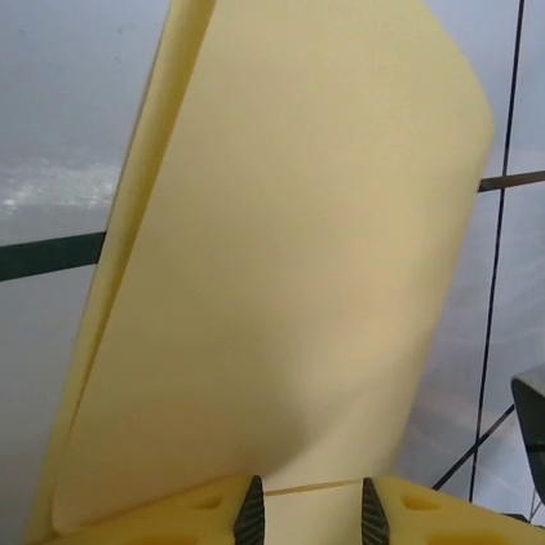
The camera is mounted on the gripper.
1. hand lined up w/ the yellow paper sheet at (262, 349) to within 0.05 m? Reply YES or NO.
YES
